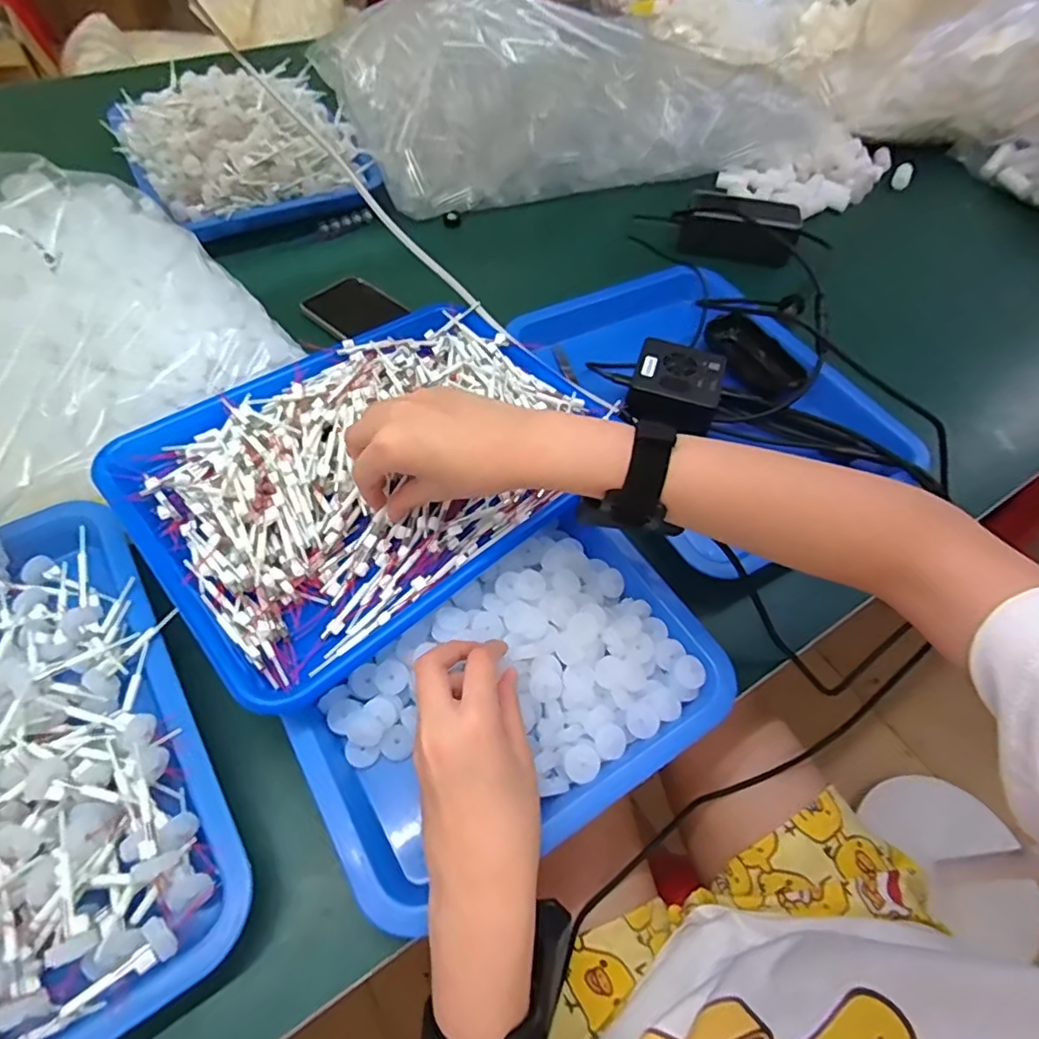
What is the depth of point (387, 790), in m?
0.369
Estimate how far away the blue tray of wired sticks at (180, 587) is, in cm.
44.9
